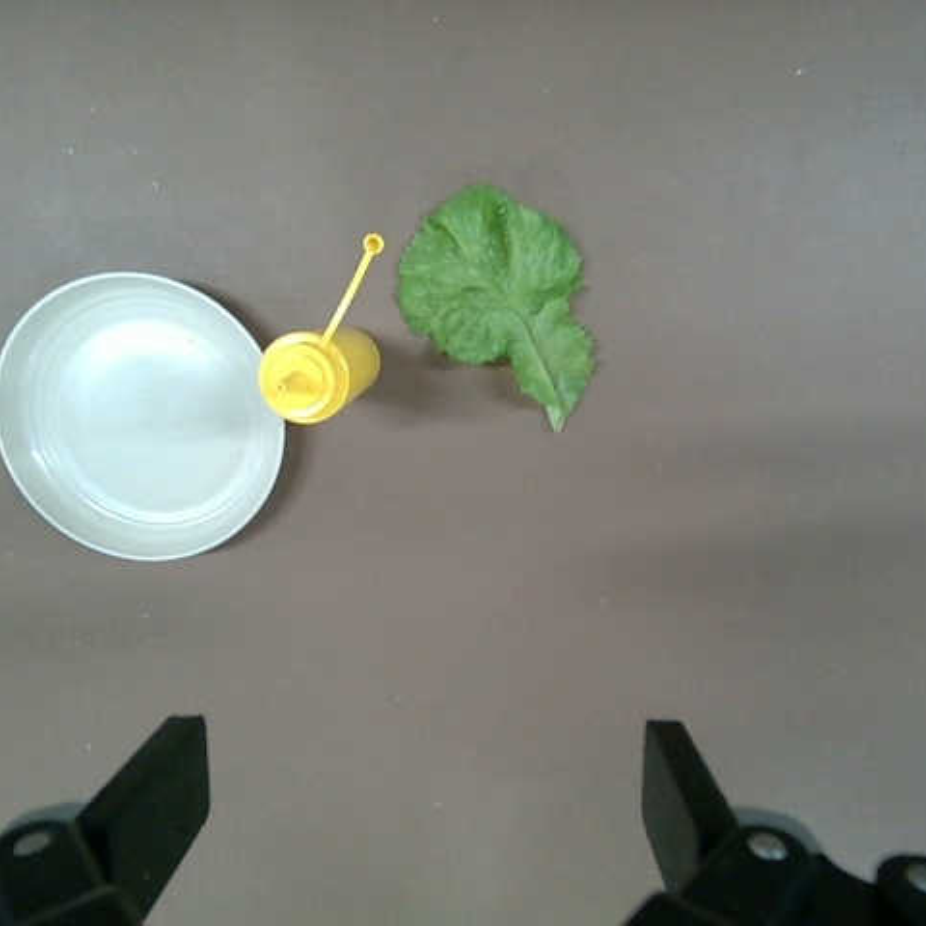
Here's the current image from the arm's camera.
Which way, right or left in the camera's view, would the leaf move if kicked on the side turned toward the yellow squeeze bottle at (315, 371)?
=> Right
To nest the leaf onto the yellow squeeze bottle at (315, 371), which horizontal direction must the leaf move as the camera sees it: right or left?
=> Left
